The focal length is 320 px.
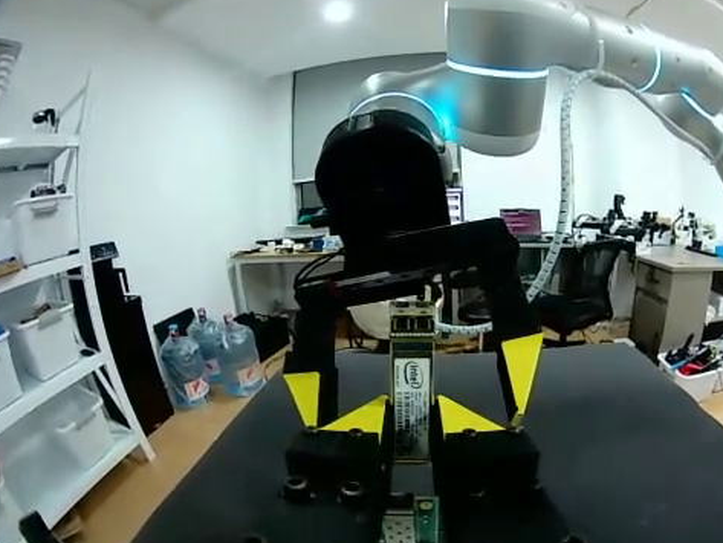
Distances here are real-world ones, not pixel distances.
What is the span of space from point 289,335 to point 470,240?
2631 millimetres

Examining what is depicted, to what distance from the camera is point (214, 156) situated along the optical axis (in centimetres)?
242.2

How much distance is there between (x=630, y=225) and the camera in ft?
4.789

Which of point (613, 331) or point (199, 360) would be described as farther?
point (613, 331)

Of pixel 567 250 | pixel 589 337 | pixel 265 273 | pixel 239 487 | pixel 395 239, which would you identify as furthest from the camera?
pixel 265 273

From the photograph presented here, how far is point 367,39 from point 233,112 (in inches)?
53.47

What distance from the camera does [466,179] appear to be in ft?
8.842

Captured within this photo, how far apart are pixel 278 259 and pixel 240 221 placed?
26.28 inches

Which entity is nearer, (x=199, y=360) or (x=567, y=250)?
(x=199, y=360)

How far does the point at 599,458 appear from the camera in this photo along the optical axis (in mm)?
238

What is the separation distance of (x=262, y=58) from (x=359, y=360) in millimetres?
3039

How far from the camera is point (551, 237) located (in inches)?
86.93

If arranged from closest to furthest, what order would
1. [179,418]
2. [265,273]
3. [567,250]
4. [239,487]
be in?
[239,487], [179,418], [567,250], [265,273]

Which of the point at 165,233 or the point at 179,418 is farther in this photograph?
the point at 165,233

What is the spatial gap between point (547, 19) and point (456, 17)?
7.9 centimetres

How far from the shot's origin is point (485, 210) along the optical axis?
2.680 m

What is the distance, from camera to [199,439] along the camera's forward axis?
1.353 meters

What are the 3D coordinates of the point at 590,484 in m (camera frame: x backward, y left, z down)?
(-0.209, -0.221, 0.219)

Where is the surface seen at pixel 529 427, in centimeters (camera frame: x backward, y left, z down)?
(-32.8, -20.4, 19.7)

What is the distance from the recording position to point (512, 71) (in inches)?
8.33

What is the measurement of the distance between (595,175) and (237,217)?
3290mm

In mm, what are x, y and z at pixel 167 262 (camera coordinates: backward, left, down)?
(-2019, 1411, -71)

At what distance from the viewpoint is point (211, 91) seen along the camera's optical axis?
7.303 feet
